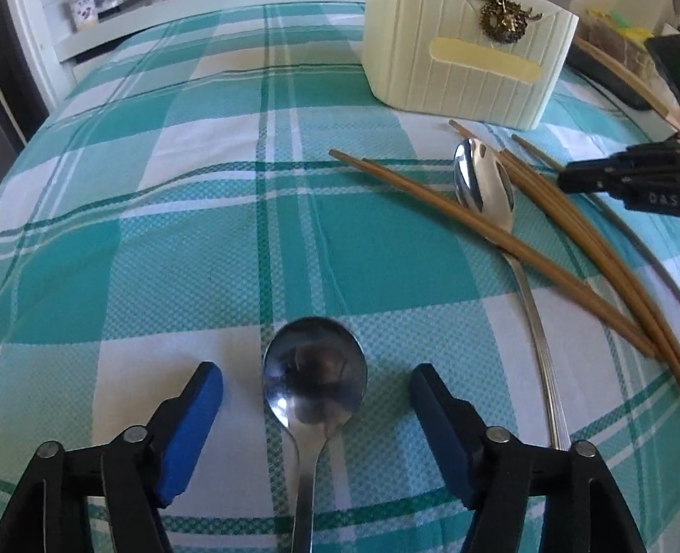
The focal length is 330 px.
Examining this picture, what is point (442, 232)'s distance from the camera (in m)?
0.163

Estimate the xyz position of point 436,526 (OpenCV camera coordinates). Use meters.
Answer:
(0.037, 0.090, 0.089)

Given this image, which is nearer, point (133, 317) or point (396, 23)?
point (133, 317)

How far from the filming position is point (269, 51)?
0.297 metres

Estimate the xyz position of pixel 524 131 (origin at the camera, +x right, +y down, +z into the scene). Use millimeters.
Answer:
(167, -129, 238)

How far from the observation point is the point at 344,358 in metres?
0.106

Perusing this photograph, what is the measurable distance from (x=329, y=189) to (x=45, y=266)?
0.575 ft

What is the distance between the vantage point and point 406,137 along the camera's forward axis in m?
0.207

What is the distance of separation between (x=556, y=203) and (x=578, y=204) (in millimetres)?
37

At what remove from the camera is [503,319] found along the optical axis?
0.452ft

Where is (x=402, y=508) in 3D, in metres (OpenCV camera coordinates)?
(0.024, 0.082, 0.093)

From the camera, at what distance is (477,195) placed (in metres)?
0.162

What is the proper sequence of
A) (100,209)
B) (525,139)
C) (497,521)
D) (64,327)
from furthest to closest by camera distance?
(525,139)
(100,209)
(64,327)
(497,521)

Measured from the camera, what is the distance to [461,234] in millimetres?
163

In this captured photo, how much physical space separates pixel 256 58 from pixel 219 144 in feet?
0.561

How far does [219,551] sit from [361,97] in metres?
0.294

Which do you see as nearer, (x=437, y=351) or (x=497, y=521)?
(x=497, y=521)

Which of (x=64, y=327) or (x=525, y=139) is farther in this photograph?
(x=525, y=139)

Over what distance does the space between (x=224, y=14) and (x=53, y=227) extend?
0.510 m

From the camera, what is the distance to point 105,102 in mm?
243

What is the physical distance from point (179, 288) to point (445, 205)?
0.137m

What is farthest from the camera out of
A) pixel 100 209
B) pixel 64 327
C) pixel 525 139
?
pixel 525 139

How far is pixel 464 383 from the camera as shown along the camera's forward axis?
0.121 m
